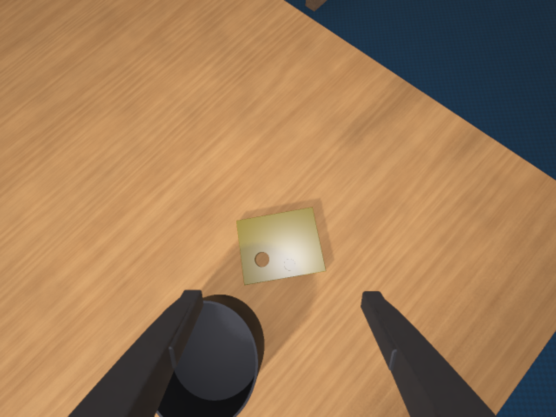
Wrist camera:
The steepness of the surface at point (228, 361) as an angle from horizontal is 0 degrees.
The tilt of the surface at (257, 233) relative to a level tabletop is 0 degrees.
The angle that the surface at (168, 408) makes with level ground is 90 degrees.
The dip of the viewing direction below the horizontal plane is 76 degrees.
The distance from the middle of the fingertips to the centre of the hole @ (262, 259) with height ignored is 3.3 centimetres.
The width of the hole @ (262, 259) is 1.4 centimetres.
